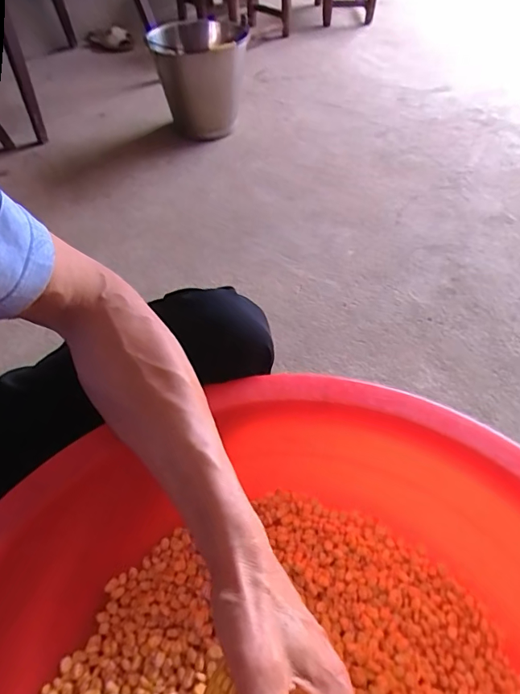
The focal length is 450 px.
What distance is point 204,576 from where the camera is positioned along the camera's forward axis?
410 mm

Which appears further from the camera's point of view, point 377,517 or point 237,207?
point 237,207

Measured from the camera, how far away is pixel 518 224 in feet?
4.117

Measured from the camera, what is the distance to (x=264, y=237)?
3.921ft

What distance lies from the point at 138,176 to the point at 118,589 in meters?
1.200

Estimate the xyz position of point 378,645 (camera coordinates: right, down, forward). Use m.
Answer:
(0.098, 0.246, 0.370)

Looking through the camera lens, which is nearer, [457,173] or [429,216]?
[429,216]

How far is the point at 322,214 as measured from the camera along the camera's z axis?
4.064 ft

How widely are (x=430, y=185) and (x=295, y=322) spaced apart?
25.54 inches

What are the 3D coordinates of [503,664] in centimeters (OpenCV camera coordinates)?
(20.4, 26.6, 37.5)

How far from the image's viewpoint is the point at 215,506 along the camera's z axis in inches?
11.26

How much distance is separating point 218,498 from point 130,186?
1227 mm

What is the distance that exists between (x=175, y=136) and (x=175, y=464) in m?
1.392

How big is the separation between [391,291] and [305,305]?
213 mm

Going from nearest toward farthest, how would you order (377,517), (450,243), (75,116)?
(377,517) → (450,243) → (75,116)

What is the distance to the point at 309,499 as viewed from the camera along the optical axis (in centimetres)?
45.6

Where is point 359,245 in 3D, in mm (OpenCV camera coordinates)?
(262, -266, 1181)

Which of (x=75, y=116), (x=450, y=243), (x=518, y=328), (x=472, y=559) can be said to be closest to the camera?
(x=472, y=559)

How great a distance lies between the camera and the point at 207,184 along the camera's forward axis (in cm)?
131.3

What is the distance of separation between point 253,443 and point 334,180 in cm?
108.4

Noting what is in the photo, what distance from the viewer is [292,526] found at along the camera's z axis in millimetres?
446

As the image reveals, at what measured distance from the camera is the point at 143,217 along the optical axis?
125.2cm
